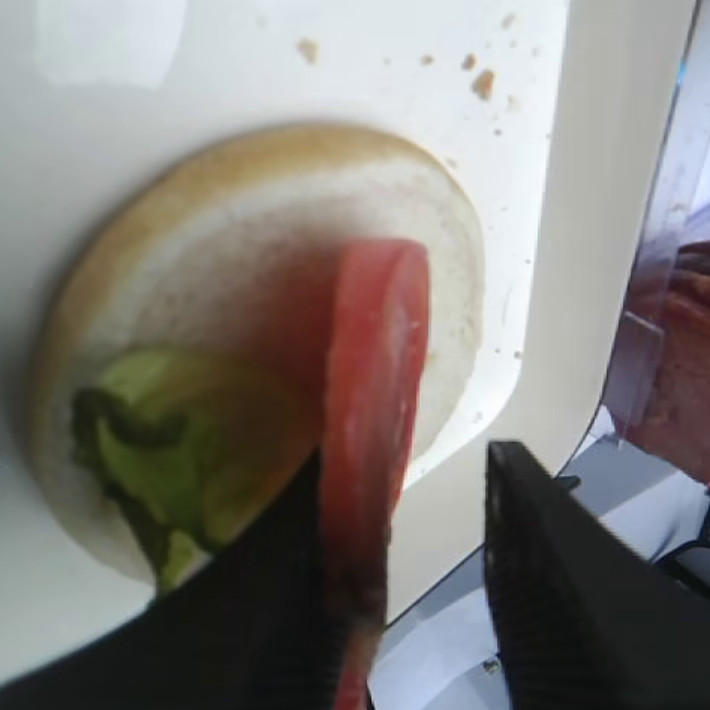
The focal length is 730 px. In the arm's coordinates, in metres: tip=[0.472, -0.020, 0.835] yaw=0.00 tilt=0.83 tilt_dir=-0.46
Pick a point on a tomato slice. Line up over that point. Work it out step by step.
Tomato slice: at (381, 307)
Where the gripper would land: (328, 415)
Gap right in the image ~ -0.003 m
Gap up in the image ~ 0.037 m
Image right, in the arm's axes = (cos(yaw), sin(yaw)) = (cos(0.00), sin(0.00)) = (1.000, 0.000)
Image up, in the arm's axes = (-sin(yaw), cos(yaw)) = (0.000, 1.000)
Move = gap right * image right + gap up * image up = -0.003 * (1.000, 0.000) + 0.037 * (0.000, 1.000) = (-0.003, 0.037) m
Target = tip + move = (0.472, -0.020) + (-0.003, 0.037) = (0.469, 0.017) m
Distance to move = sqrt((-0.003)**2 + 0.037**2) = 0.037 m
Lined up to begin with (within 0.02 m)? 0.037 >= 0.02, so no
